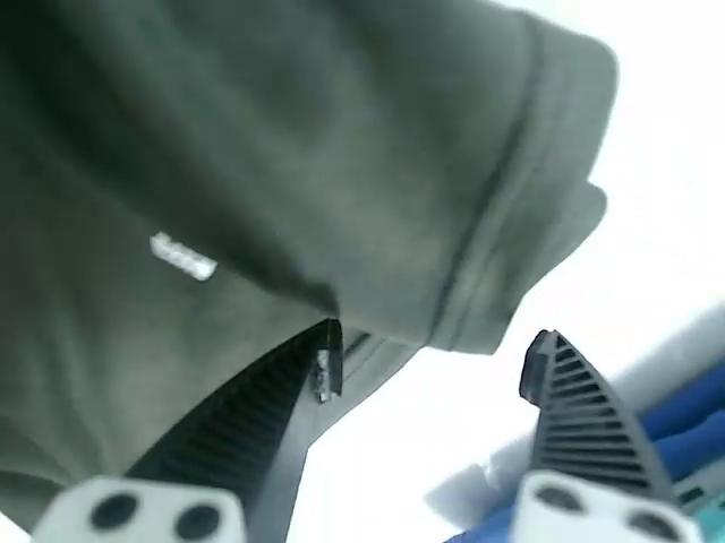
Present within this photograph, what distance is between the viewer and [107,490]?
7.2 cm

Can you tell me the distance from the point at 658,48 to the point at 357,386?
118 mm

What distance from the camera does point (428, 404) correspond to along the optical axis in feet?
0.538

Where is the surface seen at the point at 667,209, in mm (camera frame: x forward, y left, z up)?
(120, -69, 15)

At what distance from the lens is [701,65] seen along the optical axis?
0.335 ft

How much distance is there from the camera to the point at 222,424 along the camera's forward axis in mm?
94

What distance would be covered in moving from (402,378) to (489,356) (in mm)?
28

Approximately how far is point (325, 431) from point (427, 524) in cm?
6.5

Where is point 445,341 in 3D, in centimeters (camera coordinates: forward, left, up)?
(14.8, -2.1, -2.0)

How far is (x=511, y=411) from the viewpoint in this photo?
16.2 cm

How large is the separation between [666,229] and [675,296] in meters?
0.021

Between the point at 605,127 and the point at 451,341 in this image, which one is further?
the point at 451,341

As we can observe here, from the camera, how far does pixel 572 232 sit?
12.5 centimetres

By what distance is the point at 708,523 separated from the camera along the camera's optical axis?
0.127 meters

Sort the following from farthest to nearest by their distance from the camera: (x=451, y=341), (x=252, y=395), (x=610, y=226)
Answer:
(x=451, y=341), (x=610, y=226), (x=252, y=395)

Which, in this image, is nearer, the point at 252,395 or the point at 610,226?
the point at 252,395

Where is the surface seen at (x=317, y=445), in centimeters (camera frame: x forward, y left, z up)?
(18.0, 2.0, -6.1)

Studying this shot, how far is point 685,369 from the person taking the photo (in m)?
0.145

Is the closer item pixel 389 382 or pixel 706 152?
pixel 706 152

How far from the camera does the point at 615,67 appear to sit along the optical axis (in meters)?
0.104

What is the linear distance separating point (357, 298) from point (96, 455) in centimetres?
12.0

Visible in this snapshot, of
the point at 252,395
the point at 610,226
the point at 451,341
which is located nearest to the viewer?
the point at 252,395

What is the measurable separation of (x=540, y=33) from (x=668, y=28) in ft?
0.078
